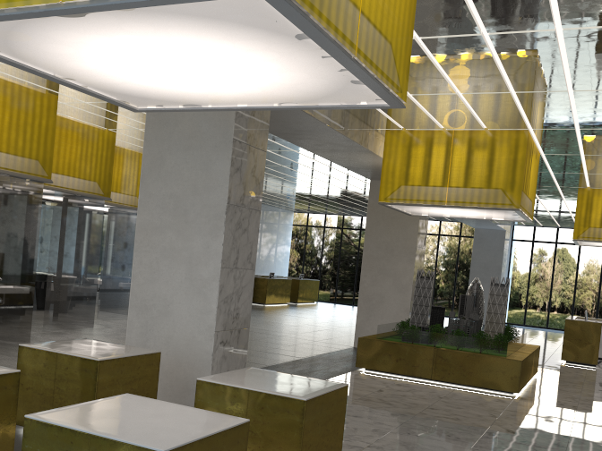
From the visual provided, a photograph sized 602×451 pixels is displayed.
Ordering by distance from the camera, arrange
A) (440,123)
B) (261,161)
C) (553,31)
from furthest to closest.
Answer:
(440,123) → (261,161) → (553,31)

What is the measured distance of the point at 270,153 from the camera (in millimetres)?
24797

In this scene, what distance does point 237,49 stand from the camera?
600 centimetres

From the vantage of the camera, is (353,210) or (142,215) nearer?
(142,215)

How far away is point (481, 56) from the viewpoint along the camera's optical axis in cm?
1254

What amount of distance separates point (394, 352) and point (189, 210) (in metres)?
8.76

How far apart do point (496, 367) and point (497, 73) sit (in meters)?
7.59

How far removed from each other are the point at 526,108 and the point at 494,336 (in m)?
6.41

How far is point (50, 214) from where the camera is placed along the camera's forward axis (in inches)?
1005

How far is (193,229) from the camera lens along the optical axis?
39.6 ft

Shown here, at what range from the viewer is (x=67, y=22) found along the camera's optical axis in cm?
544

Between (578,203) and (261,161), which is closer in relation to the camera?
(261,161)

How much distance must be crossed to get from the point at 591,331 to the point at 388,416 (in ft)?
51.7

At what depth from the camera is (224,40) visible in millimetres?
5766

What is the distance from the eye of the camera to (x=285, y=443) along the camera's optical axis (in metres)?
8.08

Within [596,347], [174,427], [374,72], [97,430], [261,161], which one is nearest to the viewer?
[97,430]

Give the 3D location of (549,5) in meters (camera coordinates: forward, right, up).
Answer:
(10.18, 2.88, 2.60)

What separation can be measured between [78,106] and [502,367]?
11655 mm

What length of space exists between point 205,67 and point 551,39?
653 centimetres

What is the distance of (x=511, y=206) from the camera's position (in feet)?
60.0

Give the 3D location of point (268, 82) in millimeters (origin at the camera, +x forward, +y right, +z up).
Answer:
(7069, -305, 1283)

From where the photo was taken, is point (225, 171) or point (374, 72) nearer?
point (374, 72)

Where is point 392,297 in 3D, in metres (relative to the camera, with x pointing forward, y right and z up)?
(24.96, 2.76, -2.28)
